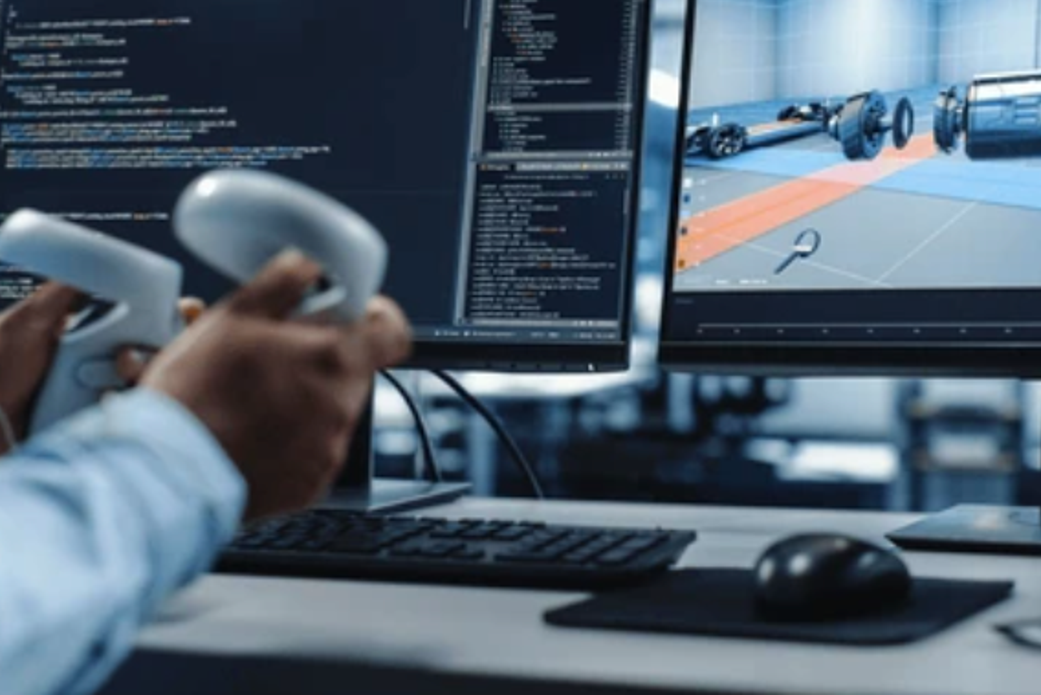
Let me know the depth of the black keyboard located at [451, 552]. Roughly is fine. -> That's 1.8 m.
is the point at [253, 52] closer than 1.7 m to the camera
Yes or no? -> No
What's the camera depth reading for the computer monitor located at [332, 109]? Roughly is fine. -> Approximately 2.2 m.
How far away does the point at [484, 209] sit from the point where this was shot? Roughly is fine. -> Close to 2.1 m.
Find the distance between the point at [407, 11] and the camera. Roughly is fine. -> That's 2.2 m.
Depth reading at the point at [164, 529]? Roughly is fine. -> Somewhere near 1.4 m.
So how far is the black keyboard located at [451, 552] from the computer monitor located at [332, 109]? Roughly is fine. -> Estimated: 0.5 m.
